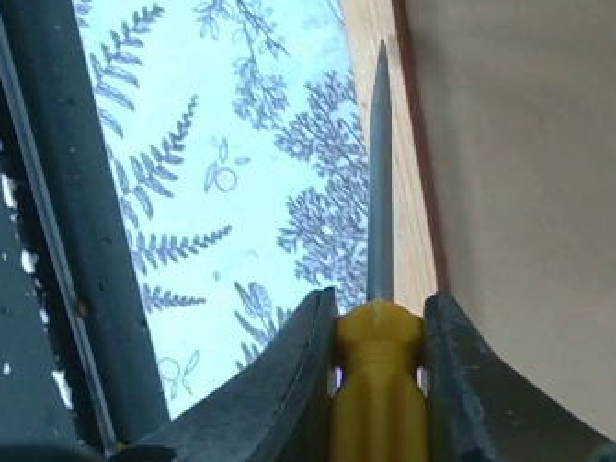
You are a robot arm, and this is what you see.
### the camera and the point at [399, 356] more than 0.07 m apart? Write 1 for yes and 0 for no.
1

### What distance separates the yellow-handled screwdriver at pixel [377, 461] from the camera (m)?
The yellow-handled screwdriver at pixel [377, 461] sits about 0.105 m away.

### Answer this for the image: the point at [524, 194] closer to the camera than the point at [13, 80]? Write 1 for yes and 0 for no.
1

